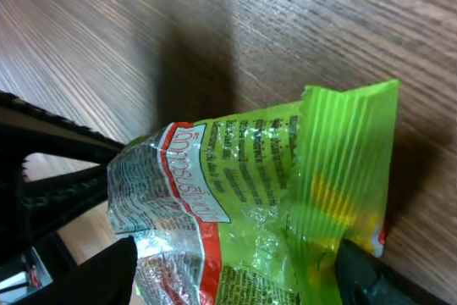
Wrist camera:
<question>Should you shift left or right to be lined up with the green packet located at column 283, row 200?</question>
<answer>Right</answer>
